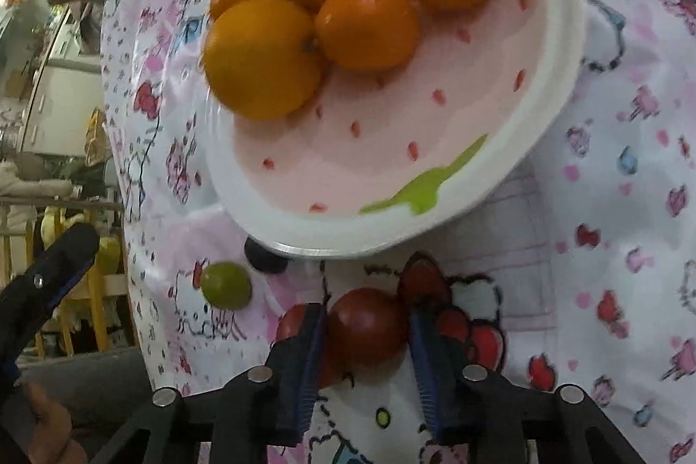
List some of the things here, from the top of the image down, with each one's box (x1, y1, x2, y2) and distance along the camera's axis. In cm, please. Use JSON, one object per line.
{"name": "dark purple grape", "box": [244, 237, 289, 275], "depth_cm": 15.6}
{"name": "green lime", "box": [200, 261, 252, 310], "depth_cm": 16.7}

